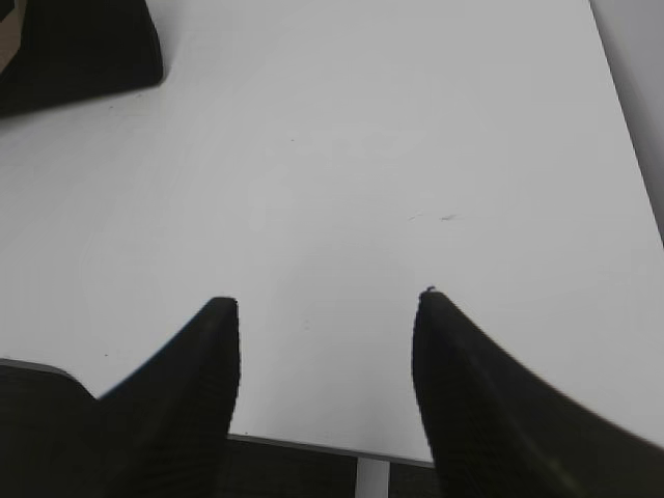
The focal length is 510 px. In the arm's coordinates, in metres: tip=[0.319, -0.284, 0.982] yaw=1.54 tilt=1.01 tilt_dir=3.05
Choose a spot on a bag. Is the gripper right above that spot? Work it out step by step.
Bag: at (83, 52)
Spot straight below the gripper: (287, 474)
Offset right in the picture ≈ -0.165 m
Offset up in the picture ≈ 0.281 m
Picture right, in the arm's axes = (cos(yaw), sin(yaw)) = (cos(1.54), sin(1.54)) = (0.031, 1.000)
Picture up, in the arm's axes = (-sin(yaw), cos(yaw)) = (-1.000, 0.031)
Move = offset right × picture right + offset up × picture up = -0.165 × (0.031, 1.000) + 0.281 × (-1.000, 0.031) = (-0.286, -0.156) m
New position = tip + move = (0.319, -0.284) + (-0.286, -0.156) = (0.033, -0.440) m
Length of the move = √((-0.286)² + (-0.156)²) = 0.326 m
Lined up (within 0.02 m)? 0.326 ≥ 0.02, so no
